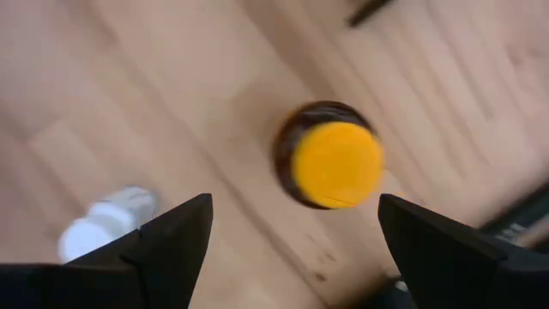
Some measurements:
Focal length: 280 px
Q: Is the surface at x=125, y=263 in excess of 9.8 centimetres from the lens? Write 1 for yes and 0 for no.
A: 0
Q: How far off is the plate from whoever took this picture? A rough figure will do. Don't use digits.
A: no plate in view
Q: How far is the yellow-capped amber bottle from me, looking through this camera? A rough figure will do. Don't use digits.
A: fourteen centimetres
